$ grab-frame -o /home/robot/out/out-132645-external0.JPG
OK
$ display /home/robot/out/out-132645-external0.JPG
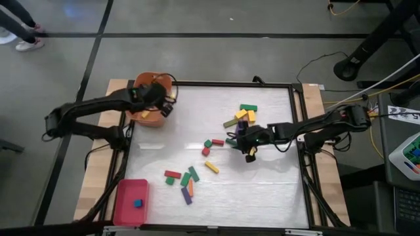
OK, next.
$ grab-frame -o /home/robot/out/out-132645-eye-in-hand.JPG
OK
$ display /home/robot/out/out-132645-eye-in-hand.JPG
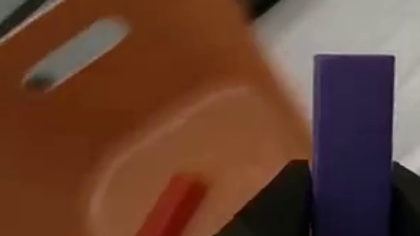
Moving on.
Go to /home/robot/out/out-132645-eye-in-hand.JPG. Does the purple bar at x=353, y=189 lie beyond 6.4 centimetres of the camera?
Yes.

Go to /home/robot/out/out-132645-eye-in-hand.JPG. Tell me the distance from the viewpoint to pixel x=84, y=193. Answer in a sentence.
The depth is 33.7 centimetres.

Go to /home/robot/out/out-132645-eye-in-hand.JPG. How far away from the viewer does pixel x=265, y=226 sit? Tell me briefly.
Approximately 7.4 centimetres.

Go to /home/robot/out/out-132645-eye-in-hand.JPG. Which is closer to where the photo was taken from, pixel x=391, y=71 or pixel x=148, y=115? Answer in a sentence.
Pixel x=391, y=71 is closest.

